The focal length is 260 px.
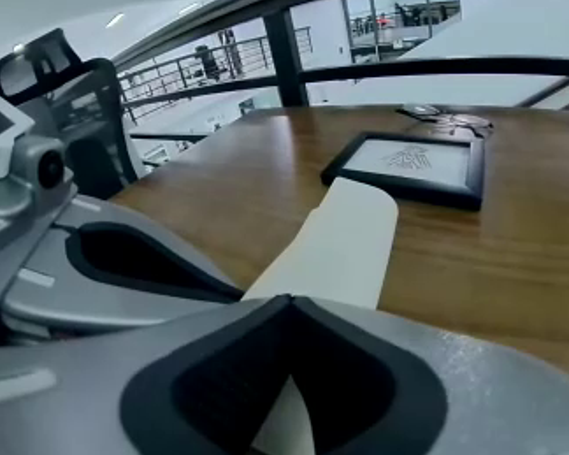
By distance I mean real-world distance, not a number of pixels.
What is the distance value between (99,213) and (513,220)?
10.87 inches

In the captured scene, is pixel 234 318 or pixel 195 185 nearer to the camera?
pixel 234 318

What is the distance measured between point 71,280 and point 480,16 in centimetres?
226.9

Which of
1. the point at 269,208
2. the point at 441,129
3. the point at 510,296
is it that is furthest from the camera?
the point at 441,129

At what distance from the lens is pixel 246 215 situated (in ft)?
0.859

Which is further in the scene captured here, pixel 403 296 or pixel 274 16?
pixel 274 16

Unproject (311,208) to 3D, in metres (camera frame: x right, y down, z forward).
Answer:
(0.025, -0.018, 0.246)

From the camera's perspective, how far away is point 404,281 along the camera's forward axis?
164 mm

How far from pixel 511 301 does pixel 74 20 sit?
5287 mm

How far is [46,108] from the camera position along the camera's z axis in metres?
0.644

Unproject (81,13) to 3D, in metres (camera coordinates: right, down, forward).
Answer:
(-3.223, -3.102, 2.650)

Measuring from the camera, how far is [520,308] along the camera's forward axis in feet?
0.405

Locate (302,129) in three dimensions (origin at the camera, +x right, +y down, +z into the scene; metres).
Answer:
(0.030, -0.159, 0.408)

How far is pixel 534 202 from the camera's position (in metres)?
0.170

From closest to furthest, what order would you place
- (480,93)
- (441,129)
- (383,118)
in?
(441,129) → (383,118) → (480,93)

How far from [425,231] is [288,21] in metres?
0.561

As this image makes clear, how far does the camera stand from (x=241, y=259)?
0.714ft

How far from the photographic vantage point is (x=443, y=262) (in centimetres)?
16.4

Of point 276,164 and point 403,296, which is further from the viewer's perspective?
point 276,164

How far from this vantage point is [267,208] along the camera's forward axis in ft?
0.864

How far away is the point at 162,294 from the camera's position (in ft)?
0.350

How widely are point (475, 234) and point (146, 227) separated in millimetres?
216

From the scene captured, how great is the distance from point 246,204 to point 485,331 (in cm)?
22.8
